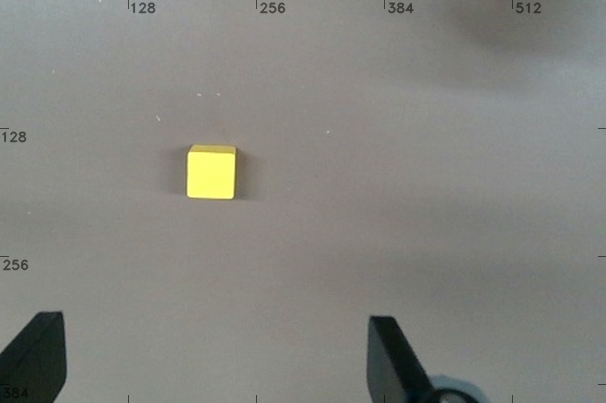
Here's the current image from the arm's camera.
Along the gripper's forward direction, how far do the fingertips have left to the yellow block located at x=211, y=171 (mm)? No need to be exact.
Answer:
Projected onto the approach axis, the distance from the fingertips to the yellow block located at x=211, y=171 comes to 383 mm.
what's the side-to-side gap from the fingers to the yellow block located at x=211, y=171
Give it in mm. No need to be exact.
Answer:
The lateral shift required before the jaws line up with the yellow block located at x=211, y=171 is 32 mm to the left.
